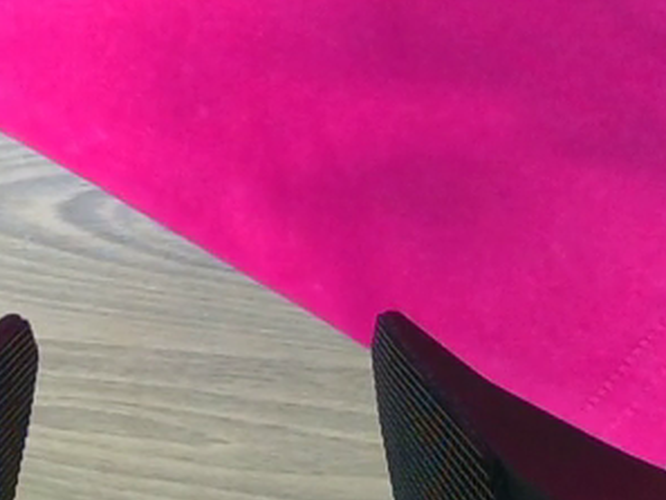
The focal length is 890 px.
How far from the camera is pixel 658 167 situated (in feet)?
0.62

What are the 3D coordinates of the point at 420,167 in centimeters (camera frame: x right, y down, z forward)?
(1.9, -1.9, 20.5)

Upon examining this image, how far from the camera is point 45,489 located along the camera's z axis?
0.979 feet

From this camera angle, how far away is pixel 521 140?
0.641 ft

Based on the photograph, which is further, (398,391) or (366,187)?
(366,187)

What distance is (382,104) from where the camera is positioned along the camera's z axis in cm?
19.9

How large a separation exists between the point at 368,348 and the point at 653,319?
0.222 ft

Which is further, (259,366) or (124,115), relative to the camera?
(259,366)

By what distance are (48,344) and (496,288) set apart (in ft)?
0.45

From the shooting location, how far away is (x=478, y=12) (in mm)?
184

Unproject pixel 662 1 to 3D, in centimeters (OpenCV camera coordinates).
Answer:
(6.2, -4.7, 17.4)

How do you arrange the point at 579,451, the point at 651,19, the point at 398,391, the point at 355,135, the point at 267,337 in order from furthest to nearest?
the point at 267,337, the point at 355,135, the point at 651,19, the point at 398,391, the point at 579,451

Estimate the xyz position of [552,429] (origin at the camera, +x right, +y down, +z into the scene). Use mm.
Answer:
(23, 19, 98)

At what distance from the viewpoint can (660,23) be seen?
176 millimetres

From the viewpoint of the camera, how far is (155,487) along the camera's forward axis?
28.1cm

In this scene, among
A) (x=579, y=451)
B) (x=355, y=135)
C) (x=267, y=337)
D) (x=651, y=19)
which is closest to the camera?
(x=579, y=451)

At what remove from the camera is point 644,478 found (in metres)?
0.08

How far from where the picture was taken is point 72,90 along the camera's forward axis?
21.9 cm

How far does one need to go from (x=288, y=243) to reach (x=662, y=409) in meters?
0.10

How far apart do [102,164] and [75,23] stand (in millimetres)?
37

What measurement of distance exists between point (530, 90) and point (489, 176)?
0.86 inches

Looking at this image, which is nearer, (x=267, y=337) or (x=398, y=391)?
(x=398, y=391)
